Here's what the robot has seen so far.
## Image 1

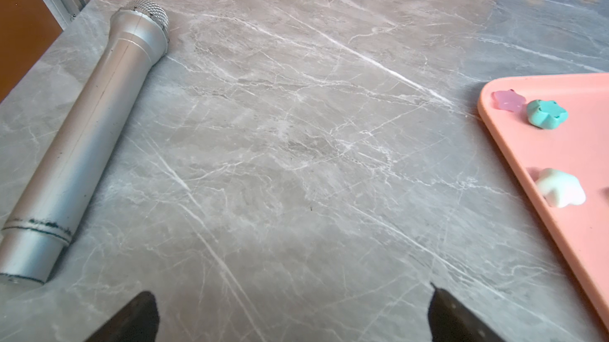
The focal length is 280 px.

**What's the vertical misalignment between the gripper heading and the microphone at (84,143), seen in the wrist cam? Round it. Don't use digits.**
up one centimetre

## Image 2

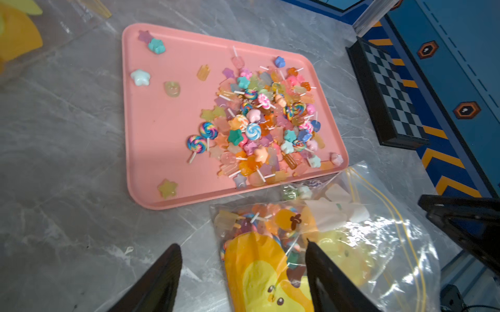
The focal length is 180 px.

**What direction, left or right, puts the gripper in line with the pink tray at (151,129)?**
left

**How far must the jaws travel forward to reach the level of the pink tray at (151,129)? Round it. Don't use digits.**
sixteen centimetres

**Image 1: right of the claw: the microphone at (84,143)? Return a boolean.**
false

